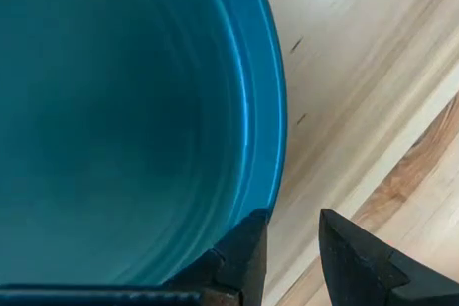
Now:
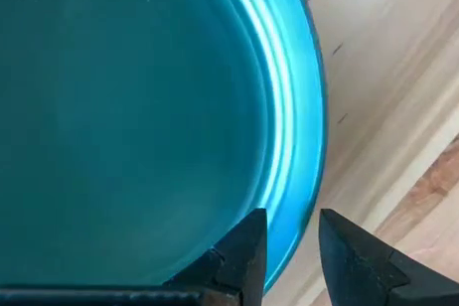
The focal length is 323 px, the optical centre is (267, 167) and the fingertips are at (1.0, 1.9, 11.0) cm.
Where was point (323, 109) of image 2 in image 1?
[283, 106]
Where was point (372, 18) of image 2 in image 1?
[332, 14]
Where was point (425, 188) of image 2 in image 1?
[385, 194]
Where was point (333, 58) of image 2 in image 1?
[292, 55]
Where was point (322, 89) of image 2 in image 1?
[281, 86]
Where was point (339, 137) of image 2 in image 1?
[298, 138]
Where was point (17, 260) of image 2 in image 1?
out of view
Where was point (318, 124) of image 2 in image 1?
[277, 120]
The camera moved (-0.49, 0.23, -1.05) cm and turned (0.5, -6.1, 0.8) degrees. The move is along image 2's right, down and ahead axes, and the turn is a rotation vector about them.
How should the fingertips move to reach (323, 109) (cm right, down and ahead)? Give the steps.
In image 1: (283, 106)
Lens distortion: small
Corrected for the turn = (283, 106) rotated by (-0.5, 6.1, -0.8) degrees = (317, 108)
Disparity in x = 317 - 323 = -6 px, too small to triangulate
Estimated depth: about 12.5 cm
Right of the camera = (x - centre x) * depth / focal length = (323 - 267) * 12.5 / 323 = 2.2 cm
Down from the camera = (y - centre y) * depth / focal length = (109 - 167) * 12.5 / 323 = -2.2 cm
Offset = (right, down, depth) - fingertips = (2.2, -2.2, 12.5) - (1.0, 1.9, 11.0) = (1.2, -4.1, 1.5) cm
Between the fingers? no
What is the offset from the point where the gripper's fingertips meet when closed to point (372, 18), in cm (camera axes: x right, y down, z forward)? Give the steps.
In image 1: (332, 14)
Lens distortion: small
Corrected for the turn = (332, 14) rotated by (-0.5, 6.1, -0.8) degrees = (366, 12)
Disparity in x = 366 - 372 = -6 px, too small to triangulate
Estimated depth: about 12.4 cm
Right of the camera = (x - centre x) * depth / focal length = (372 - 267) * 12.4 / 323 = 4.0 cm
Down from the camera = (y - centre y) * depth / focal length = (18 - 167) * 12.4 / 323 = -5.7 cm
Offset = (right, down, depth) - fingertips = (4.0, -5.7, 12.4) - (1.0, 1.9, 11.0) = (3.0, -7.6, 1.4) cm
Between the fingers? no
